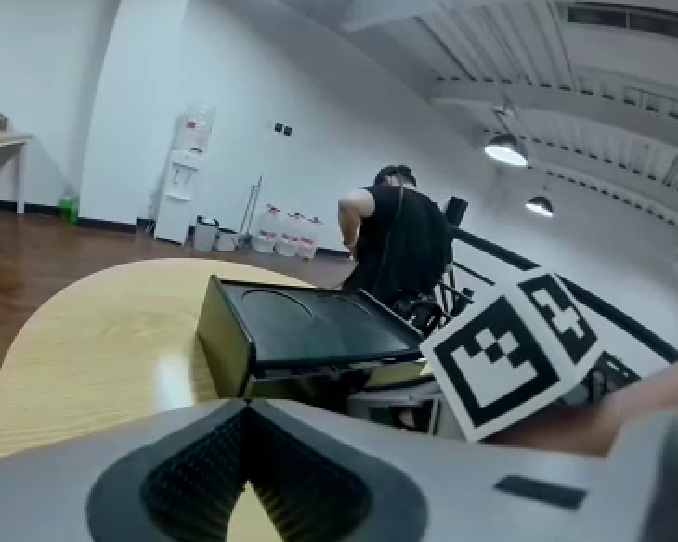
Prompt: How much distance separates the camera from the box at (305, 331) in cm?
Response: about 28 cm

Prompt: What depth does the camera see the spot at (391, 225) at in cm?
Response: about 118 cm

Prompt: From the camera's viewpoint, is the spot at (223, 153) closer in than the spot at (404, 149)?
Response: yes

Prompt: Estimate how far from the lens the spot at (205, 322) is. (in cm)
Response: about 29 cm

